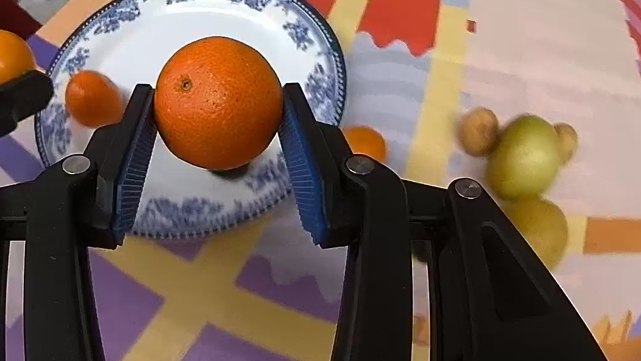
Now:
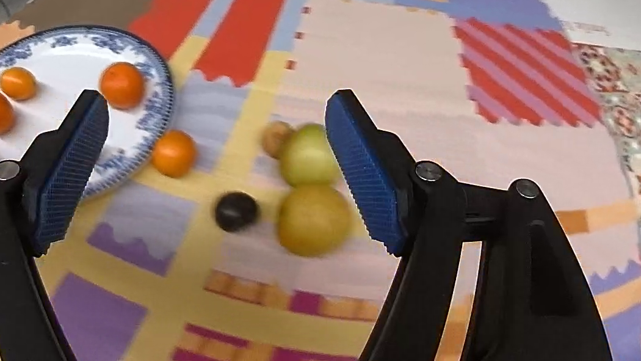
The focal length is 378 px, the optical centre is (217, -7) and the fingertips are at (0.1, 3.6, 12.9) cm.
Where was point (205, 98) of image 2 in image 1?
[380, 72]
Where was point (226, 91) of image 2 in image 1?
[404, 61]
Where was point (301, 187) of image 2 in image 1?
[524, 203]
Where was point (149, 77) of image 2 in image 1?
[307, 44]
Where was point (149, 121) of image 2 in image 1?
[315, 109]
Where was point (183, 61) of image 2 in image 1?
[344, 20]
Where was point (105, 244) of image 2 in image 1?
[260, 285]
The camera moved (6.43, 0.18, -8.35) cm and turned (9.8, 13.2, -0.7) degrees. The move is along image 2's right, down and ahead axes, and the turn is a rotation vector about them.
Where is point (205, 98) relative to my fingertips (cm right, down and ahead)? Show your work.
In image 1: (380, 72)
Lens distortion: too large to triangulate
Depth ≈ 32.3 cm
Right of the camera ≈ -1.0 cm
Down from the camera ≈ 9.3 cm
Offset = (right, down, depth) - fingertips = (-1.0, 9.3, 32.3) - (0.1, 3.6, 12.9) = (-1.1, 5.7, 19.4) cm
Between the fingers? no
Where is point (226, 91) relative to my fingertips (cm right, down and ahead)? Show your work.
In image 1: (404, 61)
Lens distortion: too large to triangulate
Depth ≈ 33.0 cm
Right of the camera ≈ 0.8 cm
Down from the camera ≈ 8.8 cm
Offset = (right, down, depth) - fingertips = (0.8, 8.8, 33.0) - (0.1, 3.6, 12.9) = (0.7, 5.2, 20.1) cm
Between the fingers? no
